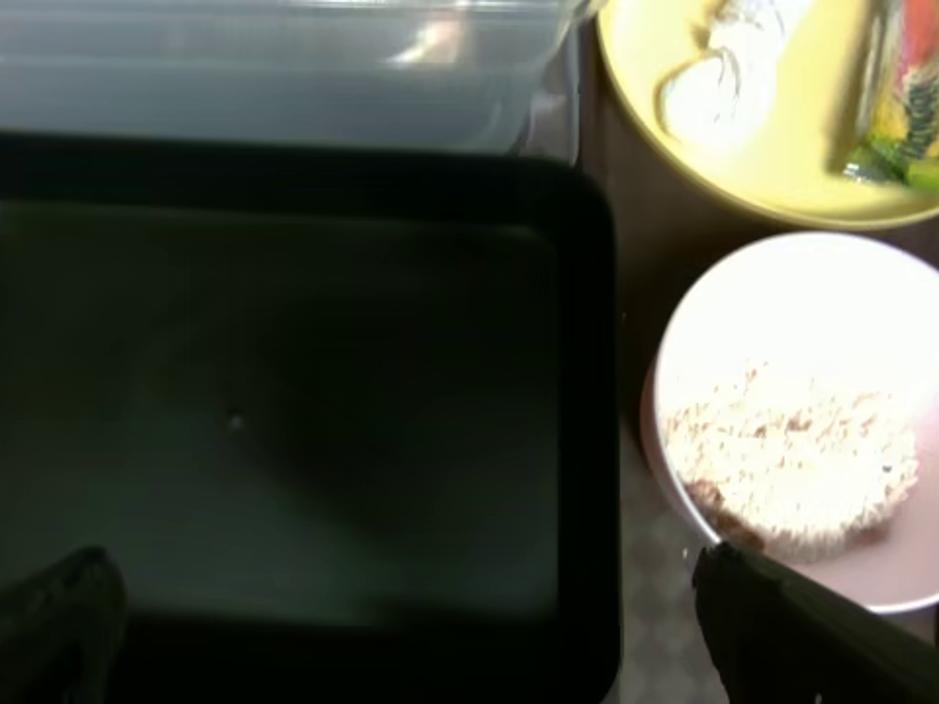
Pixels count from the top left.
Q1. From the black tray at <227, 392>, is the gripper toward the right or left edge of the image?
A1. Right

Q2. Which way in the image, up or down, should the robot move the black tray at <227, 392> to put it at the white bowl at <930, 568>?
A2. Down

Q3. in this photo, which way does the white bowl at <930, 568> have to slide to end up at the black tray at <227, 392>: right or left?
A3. Left

